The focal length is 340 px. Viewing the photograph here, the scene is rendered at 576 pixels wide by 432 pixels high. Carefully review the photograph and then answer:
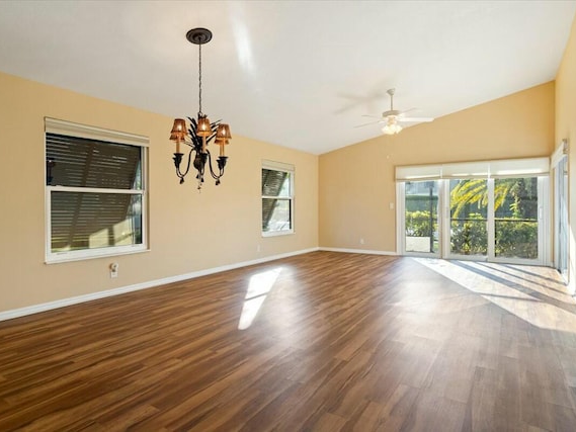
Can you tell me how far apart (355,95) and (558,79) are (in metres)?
3.72

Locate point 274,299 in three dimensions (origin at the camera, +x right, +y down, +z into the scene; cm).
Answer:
(-17, 105, 422)

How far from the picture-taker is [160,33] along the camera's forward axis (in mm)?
3155

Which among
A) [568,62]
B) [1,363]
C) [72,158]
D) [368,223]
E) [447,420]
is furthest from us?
[368,223]

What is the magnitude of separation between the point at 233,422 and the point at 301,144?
22.0ft

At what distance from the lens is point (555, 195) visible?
6.41 meters

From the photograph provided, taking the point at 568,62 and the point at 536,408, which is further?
the point at 568,62

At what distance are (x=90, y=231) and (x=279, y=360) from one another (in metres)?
3.20

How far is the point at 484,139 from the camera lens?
714 centimetres

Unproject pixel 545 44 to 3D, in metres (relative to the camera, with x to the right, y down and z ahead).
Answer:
(3.65, -2.45, 4.90)

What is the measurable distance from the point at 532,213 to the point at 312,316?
567 cm

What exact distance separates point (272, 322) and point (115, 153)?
124 inches

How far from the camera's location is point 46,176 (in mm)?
3807

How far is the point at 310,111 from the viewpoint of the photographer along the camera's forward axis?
5.94 meters

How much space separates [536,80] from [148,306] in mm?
7549

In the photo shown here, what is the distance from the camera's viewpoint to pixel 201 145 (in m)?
3.15

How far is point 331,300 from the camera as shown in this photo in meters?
4.17

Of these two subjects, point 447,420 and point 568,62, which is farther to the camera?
point 568,62

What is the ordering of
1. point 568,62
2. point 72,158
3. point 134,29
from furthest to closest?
point 568,62, point 72,158, point 134,29

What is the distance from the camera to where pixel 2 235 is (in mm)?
3452

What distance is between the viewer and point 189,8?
9.43 feet

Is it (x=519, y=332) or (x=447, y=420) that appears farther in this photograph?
(x=519, y=332)

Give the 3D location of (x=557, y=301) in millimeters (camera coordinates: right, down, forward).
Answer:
(3225, 1031, 4130)
